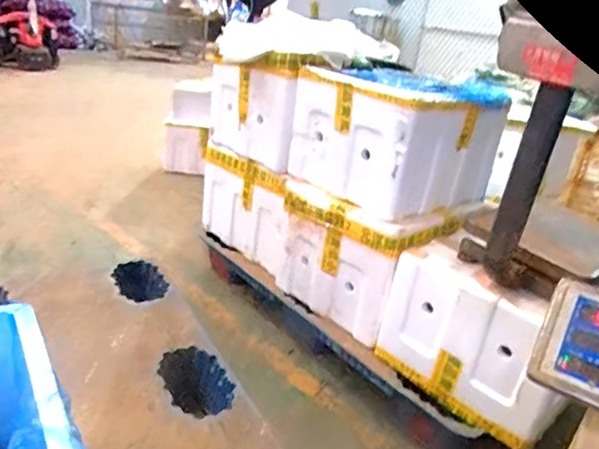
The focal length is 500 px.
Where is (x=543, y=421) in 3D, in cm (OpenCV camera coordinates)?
(51.1, 41.3, 104.6)

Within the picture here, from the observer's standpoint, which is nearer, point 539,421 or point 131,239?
point 539,421

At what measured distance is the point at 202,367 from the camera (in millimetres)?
1163

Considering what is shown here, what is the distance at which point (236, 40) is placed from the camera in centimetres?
153.9

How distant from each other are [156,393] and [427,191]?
0.809 metres

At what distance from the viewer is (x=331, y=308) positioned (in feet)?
4.514

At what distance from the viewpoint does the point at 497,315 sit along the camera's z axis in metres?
1.026

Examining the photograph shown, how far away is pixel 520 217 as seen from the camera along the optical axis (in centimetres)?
97.3

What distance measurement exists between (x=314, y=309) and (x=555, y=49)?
0.889 meters

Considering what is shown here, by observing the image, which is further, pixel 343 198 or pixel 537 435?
pixel 343 198

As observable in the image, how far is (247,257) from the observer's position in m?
1.693

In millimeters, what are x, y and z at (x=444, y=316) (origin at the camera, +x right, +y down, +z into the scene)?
(323, 205, 1114)

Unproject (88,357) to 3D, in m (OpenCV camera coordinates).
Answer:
(-0.474, 0.298, 1.118)

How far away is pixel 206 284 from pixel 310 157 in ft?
2.304

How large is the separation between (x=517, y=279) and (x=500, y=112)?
0.508m

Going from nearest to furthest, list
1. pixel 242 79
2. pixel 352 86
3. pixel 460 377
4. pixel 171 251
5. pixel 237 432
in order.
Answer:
pixel 237 432, pixel 460 377, pixel 352 86, pixel 242 79, pixel 171 251

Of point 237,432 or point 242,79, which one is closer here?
point 237,432

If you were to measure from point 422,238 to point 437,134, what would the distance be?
258mm

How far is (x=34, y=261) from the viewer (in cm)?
167.0

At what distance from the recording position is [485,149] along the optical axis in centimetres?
137.1

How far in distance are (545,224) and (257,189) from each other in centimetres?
83.2

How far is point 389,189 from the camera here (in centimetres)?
120.1

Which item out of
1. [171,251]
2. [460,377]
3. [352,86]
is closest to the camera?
[460,377]
